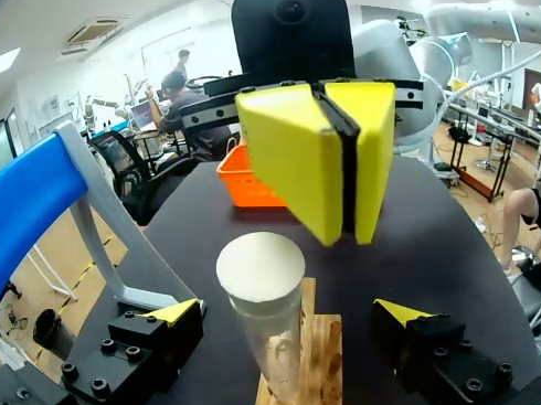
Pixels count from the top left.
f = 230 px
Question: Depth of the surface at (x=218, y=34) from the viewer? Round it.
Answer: 414cm.

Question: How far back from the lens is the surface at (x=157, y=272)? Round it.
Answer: 23cm.

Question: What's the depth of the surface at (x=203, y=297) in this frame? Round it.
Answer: 30cm.

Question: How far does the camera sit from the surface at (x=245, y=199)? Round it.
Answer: 46cm.

